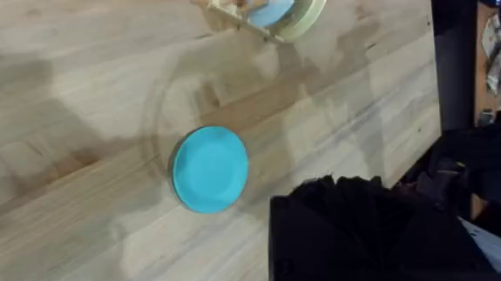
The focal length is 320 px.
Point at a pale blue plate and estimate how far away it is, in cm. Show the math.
Pixel: (209, 170)
Edge pixels: (210, 126), (210, 212)
Span in the image = 212 - 126 = 86 px
Actual span ≈ 11.3 cm
Depth = focal length * actual span / span in the image = 320 * 11.3 / 86 = 42.0 cm
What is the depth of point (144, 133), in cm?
36.2
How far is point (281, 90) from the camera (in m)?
0.50
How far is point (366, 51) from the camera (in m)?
0.65
